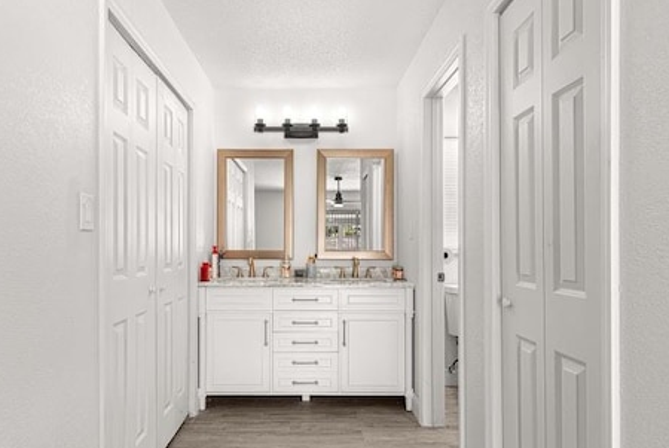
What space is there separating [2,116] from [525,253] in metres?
1.66

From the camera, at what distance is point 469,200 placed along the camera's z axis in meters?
2.66

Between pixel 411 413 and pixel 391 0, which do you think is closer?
pixel 391 0

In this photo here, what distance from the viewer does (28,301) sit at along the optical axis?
153 centimetres

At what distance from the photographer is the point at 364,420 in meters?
3.75

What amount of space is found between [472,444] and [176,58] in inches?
101

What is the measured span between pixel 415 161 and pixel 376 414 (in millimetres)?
1704

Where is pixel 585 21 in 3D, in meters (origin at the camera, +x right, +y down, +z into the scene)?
(0.67, -0.54, 1.62)

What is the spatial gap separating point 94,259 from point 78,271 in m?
0.15

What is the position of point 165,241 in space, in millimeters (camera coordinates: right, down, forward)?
(-938, 99, 3189)

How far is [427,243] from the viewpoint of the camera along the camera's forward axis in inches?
147

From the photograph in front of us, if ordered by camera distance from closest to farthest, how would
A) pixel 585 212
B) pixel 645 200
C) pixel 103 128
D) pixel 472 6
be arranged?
pixel 645 200 → pixel 585 212 → pixel 103 128 → pixel 472 6

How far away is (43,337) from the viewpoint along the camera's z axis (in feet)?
5.31

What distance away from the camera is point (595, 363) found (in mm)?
1553

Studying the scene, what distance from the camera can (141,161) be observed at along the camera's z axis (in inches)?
108

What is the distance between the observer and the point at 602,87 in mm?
1418

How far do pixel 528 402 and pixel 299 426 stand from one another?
1.90 metres

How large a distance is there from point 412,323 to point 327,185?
130 centimetres

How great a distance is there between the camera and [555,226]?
1.82 meters

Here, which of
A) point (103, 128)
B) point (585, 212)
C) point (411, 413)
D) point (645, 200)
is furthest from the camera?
point (411, 413)

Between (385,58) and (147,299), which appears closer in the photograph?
(147,299)

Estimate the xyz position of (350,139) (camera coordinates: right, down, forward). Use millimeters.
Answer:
(119, -669, 4656)

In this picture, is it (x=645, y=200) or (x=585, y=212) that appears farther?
(x=585, y=212)
